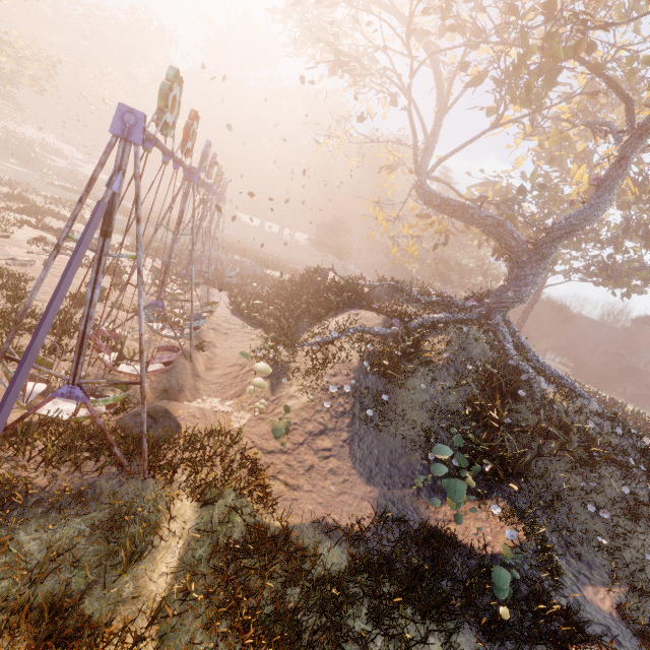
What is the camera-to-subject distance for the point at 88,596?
189 inches

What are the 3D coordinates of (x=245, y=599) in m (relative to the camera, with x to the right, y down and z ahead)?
(-1.29, 4.45, 5.27)

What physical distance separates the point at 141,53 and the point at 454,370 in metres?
78.1

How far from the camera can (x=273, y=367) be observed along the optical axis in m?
12.3

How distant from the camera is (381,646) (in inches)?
208

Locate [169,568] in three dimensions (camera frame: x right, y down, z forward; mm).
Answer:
(-2528, 3944, 5270)

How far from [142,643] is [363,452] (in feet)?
22.8

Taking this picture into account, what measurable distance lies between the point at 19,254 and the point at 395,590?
65.3ft

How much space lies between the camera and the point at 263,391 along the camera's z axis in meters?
11.3

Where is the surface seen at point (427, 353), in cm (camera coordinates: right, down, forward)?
(413, 117, 1316)

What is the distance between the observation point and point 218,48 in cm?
6731

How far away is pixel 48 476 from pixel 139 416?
284cm

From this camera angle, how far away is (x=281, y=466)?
356 inches

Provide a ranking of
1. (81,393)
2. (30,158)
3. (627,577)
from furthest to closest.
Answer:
(30,158) > (627,577) > (81,393)

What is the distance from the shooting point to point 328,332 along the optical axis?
1551 centimetres

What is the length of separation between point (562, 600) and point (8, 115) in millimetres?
84075

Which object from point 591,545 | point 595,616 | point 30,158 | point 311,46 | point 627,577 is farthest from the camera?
point 30,158

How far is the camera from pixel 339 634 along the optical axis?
542 cm

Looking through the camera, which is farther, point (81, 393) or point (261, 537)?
point (261, 537)

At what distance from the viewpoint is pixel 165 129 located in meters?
6.15

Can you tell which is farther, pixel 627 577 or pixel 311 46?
pixel 311 46

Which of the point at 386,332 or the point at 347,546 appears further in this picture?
the point at 386,332

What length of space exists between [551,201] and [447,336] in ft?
89.8
